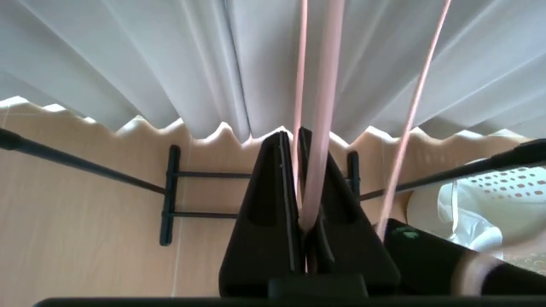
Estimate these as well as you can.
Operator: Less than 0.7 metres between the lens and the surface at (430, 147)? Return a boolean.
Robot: False
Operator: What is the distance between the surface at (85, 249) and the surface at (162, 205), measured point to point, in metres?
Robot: I'd say 0.336 metres.
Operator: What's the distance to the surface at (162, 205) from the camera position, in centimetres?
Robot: Around 111.0 centimetres.
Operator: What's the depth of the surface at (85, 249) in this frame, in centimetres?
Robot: The camera is 107.7 centimetres from the surface at (85, 249).
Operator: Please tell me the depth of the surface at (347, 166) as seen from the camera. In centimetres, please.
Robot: 113.8 centimetres, roughly.
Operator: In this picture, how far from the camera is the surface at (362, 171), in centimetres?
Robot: Roughly 114.4 centimetres.
